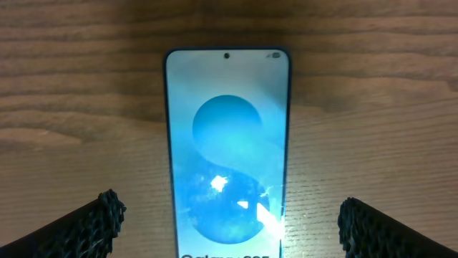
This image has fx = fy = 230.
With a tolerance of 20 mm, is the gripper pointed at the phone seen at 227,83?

No

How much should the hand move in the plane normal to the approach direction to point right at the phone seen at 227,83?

Left: 1 mm, up: 36 mm

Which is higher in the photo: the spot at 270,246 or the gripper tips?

The gripper tips

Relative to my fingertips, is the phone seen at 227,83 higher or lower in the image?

Higher

